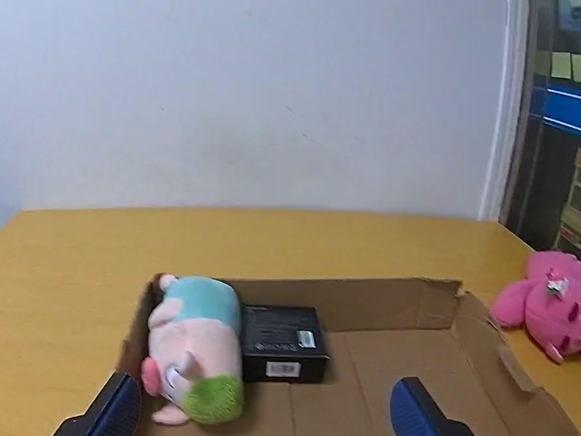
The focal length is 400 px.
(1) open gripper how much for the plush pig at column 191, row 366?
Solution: 9.1 cm
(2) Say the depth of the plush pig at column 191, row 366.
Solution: 35.5 cm
